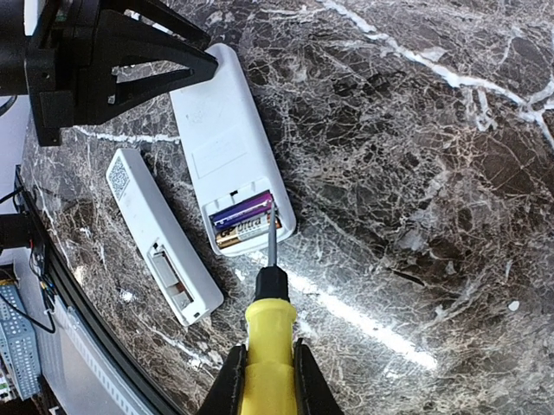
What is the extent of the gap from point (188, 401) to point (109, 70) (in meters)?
0.269

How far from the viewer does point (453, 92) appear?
118 mm

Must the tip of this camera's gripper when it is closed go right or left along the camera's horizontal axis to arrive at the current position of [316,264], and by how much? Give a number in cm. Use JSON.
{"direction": "right", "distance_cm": 2.6}

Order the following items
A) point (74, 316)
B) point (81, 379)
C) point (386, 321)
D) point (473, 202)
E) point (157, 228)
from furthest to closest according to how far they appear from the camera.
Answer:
1. point (81, 379)
2. point (74, 316)
3. point (157, 228)
4. point (386, 321)
5. point (473, 202)

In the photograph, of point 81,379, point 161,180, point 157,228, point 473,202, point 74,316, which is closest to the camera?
point 473,202

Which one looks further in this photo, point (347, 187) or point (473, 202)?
point (347, 187)

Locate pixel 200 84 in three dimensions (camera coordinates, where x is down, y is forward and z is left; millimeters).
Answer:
(-79, 174, 43)

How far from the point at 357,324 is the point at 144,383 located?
25.0 cm

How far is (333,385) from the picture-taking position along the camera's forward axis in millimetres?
157

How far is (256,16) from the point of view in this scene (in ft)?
0.564

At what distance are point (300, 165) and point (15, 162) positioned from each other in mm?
711

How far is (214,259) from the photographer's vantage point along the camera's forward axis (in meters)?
0.199

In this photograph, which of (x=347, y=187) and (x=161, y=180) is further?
(x=161, y=180)

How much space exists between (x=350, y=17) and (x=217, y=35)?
0.098 metres

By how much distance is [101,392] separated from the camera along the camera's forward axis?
32.8 cm

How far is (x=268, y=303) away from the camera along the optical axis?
0.103 meters

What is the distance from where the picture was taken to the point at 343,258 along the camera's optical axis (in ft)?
0.502

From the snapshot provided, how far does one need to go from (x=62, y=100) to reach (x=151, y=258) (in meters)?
0.133

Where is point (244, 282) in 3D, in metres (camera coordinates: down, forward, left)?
(0.048, 0.186, 0.016)

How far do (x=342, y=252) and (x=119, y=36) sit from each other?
0.153 meters

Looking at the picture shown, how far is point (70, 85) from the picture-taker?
4.18 inches

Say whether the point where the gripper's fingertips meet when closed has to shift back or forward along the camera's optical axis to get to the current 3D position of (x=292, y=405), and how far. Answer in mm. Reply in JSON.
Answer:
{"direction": "back", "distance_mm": 33}

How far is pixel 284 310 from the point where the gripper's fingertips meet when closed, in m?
0.018

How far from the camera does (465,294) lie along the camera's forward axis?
0.120 meters

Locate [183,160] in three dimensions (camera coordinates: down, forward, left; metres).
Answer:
(-0.035, 0.209, 0.063)

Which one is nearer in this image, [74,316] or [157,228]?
[157,228]

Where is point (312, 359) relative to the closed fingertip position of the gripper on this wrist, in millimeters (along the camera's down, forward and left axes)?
(-6, -12, -13)
